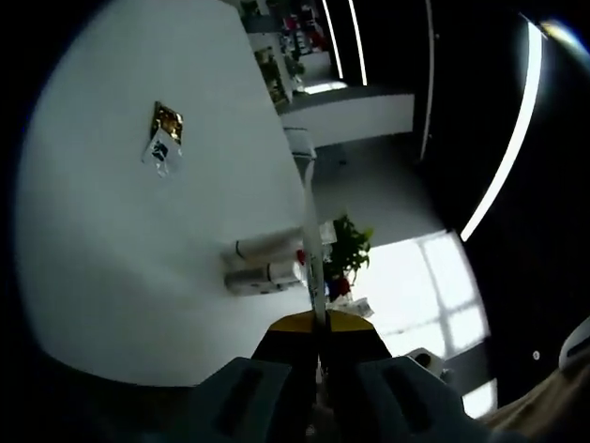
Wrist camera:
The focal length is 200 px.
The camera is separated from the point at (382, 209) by 265.7 cm.
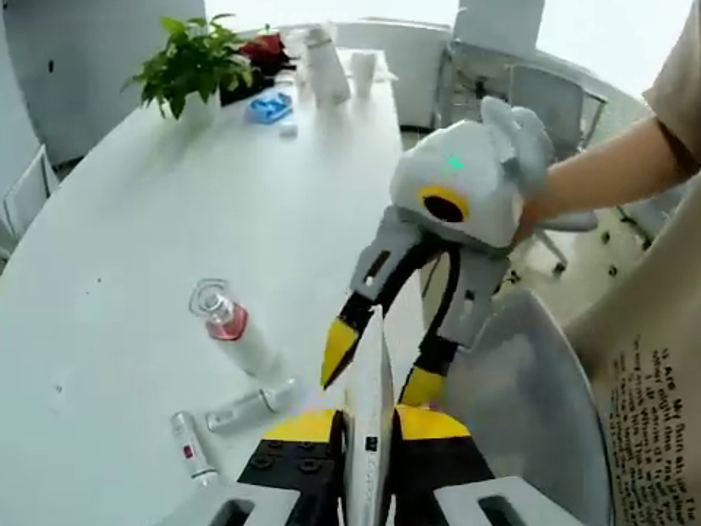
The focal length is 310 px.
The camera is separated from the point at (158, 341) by 38.1 cm.
